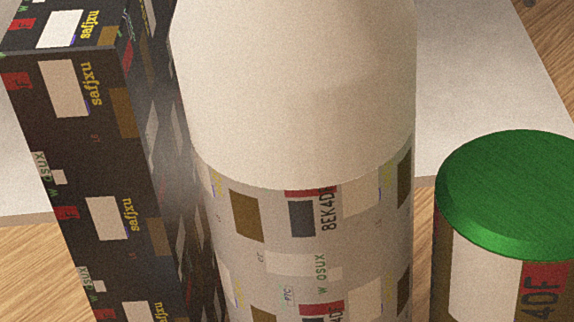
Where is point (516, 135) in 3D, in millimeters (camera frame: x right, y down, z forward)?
(85, -9, 293)

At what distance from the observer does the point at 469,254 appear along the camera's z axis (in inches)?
10.46

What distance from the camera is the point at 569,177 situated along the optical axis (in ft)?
0.899

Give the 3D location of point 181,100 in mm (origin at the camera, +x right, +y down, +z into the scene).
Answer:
(-42, -24, 318)

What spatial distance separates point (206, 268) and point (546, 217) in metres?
0.154

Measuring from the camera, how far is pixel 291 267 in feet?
0.865

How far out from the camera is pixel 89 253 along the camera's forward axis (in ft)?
0.929

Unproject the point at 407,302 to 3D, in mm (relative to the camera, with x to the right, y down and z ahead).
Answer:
(47, 55, 309)

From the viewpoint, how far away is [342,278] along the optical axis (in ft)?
0.880

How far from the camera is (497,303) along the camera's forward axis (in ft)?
0.891

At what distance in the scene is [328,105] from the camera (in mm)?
221

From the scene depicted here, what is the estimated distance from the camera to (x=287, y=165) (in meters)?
0.234

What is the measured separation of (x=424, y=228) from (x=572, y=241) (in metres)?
0.178

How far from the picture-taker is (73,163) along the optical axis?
0.256m
